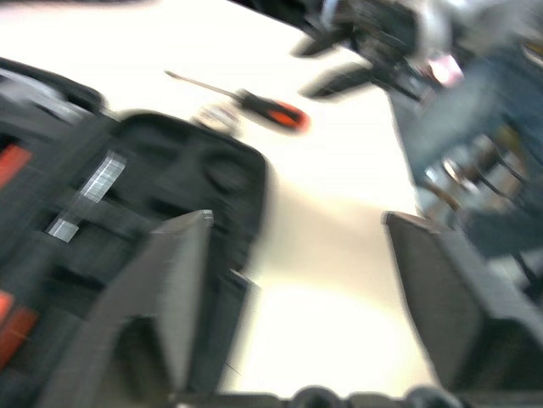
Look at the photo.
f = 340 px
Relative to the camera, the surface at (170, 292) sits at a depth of 7.0 centimetres.
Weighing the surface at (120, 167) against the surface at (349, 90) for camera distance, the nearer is the surface at (120, 167).
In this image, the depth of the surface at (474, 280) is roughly 6.8 centimetres.
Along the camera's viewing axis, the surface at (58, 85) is 26.8 centimetres out.
